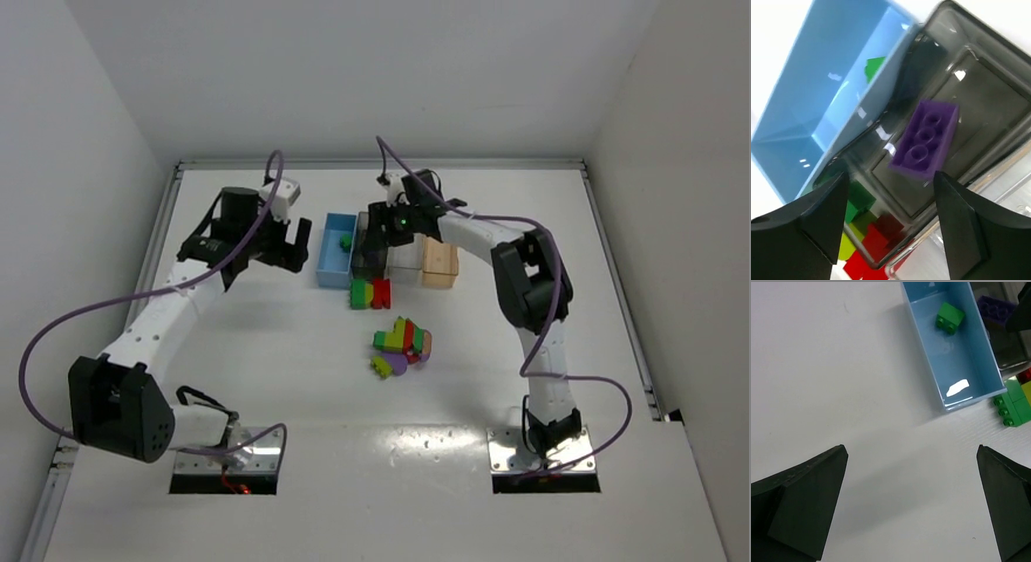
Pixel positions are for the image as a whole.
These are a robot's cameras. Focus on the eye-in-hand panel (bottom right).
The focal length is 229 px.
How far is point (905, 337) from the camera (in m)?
0.326
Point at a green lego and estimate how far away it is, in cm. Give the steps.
Position in the image: (949, 317)
Edges: (942, 329), (955, 307)
Span in the image = √((955 − 942)² + (329 − 307)²) = 26 px
Actual span ≈ 3.4 cm
Depth = focal length × actual span / span in the image = 229 × 3.4 / 26 = 29.9 cm
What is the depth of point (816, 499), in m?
0.108
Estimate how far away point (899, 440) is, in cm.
32.8
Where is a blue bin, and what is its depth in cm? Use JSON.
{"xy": [963, 369], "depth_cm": 32.5}
